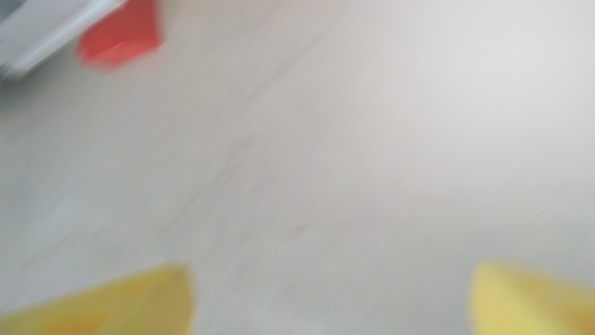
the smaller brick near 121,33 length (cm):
5
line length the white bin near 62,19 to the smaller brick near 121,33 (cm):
3
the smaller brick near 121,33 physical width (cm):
3
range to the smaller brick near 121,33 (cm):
24
